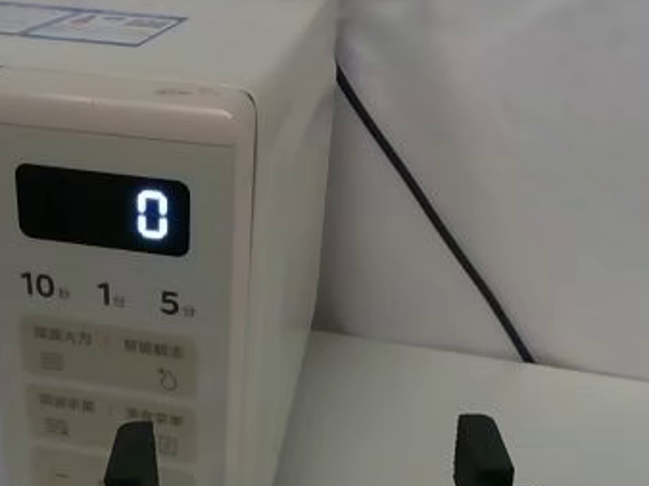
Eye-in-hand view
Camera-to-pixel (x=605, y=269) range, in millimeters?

523

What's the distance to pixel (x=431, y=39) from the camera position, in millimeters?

470

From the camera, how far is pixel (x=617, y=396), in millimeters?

536

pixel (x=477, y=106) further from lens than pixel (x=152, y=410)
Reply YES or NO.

YES.

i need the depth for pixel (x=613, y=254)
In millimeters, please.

517

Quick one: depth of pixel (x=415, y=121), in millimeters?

496

